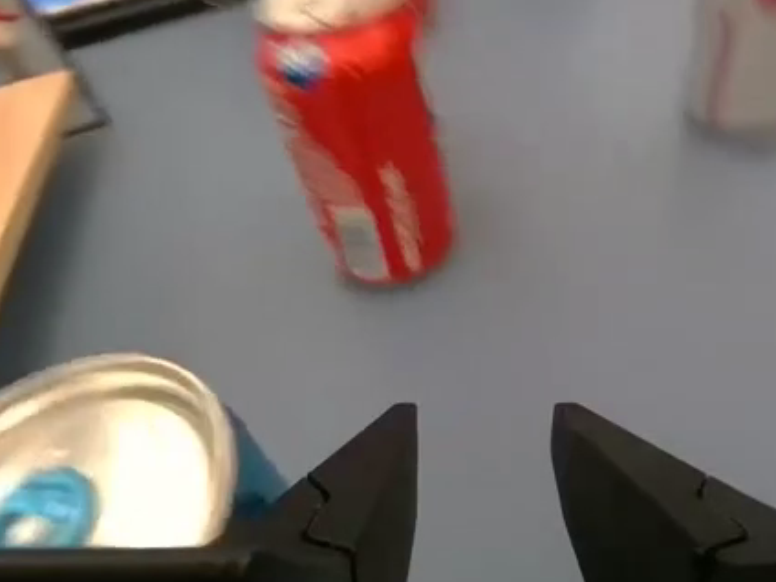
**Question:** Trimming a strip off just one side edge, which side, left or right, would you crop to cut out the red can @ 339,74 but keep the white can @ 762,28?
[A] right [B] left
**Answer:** B

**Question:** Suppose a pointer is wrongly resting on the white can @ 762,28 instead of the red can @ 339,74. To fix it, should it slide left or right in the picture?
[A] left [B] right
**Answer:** A

